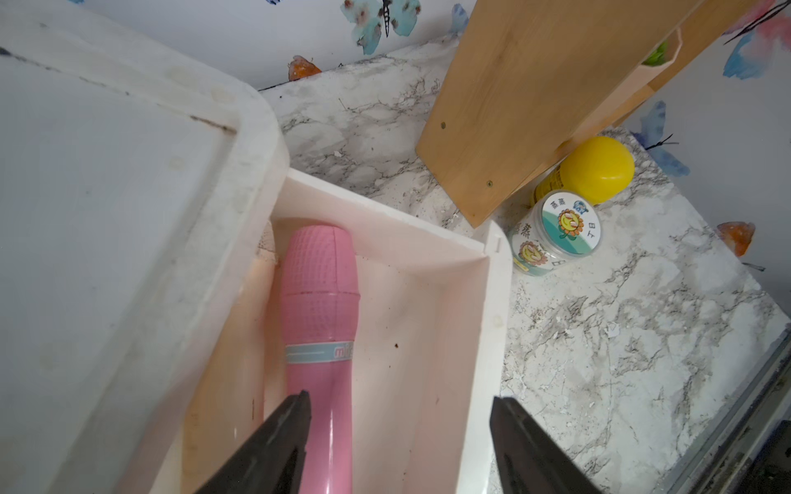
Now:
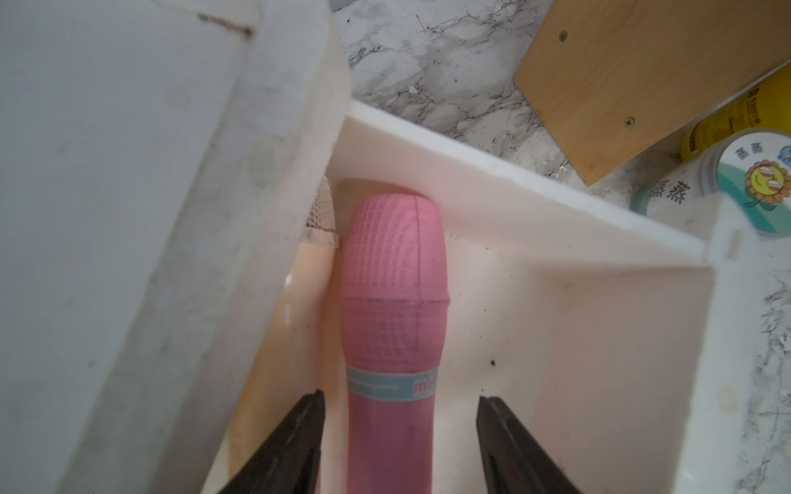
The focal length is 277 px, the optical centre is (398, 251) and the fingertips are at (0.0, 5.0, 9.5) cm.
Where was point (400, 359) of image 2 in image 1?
[324, 332]
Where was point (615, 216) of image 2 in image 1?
[440, 232]
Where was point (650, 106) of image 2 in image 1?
[499, 173]
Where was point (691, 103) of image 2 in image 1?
[519, 173]
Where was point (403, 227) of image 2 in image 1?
[325, 246]
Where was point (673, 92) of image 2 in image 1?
[506, 166]
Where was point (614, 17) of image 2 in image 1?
[468, 118]
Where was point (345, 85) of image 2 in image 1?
[286, 160]
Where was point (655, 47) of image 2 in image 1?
[492, 139]
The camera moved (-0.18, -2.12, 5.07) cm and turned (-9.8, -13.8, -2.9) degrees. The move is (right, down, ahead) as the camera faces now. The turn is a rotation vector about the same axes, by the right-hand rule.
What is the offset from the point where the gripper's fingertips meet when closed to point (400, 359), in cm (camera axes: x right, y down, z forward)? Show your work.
In image 1: (324, 332)
Lens distortion: small
With the camera's turn undone = (324, 332) rotated by (9.8, 13.8, 2.9) degrees = (391, 279)
Disparity in y = 279 - 359 = -80 px
Pixels from centre = 279 - 251 = 28 px
Depth = (focal length · move down - pixels from centre · move ahead) / disparity = (277 · (-2.12) - 28 · 5.07) / (-80) = (-587.24 - 141.96) / (-80) = -729.2 / (-80) = 9.1 cm
Right of the camera ≈ 0.1 cm
Down from the camera ≈ 3.3 cm
Offset = (right, down, depth) - fingertips = (0.1, 3.3, 9.1) - (0.0, 5.0, 9.5) = (0.1, -1.7, -0.4) cm
Would closing now pinch that exact spot? maybe
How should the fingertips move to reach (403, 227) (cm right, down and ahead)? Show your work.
In image 1: (325, 246)
Lens distortion: small
With the camera's turn undone = (325, 246) rotated by (9.8, 13.8, 2.9) degrees = (394, 197)
Disparity in y = 197 - 227 = -30 px
Pixels from centre = 197 - 251 = -54 px
Depth = (focal length · move down - pixels from centre · move ahead) / disparity = (277 · (-2.12) - (-54) · 5.07) / (-30) = (-587.24 - (-273.78)) / (-30) = -313.46 / (-30) = 10.4 cm
Right of the camera = (x - centre x) · depth / focal length = (403 - 398) · 10.4 / 277 = 0.2 cm
Down from the camera = (y - centre y) · depth / focal length = (227 - 251) · 10.4 / 277 = -0.9 cm
Offset = (right, down, depth) - fingertips = (0.2, -0.9, 10.4) - (0.0, 5.0, 9.5) = (0.2, -5.9, 0.9) cm
Would closing now pinch that exact spot? no
